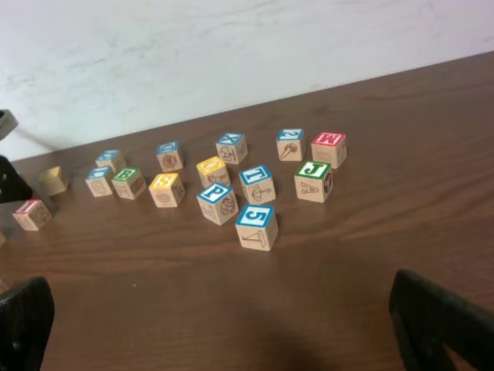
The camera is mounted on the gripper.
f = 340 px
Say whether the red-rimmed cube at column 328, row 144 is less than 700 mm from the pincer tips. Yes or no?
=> yes
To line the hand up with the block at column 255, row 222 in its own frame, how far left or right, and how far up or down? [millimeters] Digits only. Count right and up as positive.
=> 36, -86
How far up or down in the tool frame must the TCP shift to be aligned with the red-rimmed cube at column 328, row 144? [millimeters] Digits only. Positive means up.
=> -45
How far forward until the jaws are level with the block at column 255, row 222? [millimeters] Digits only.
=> 189
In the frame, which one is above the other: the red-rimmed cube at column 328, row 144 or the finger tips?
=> the red-rimmed cube at column 328, row 144
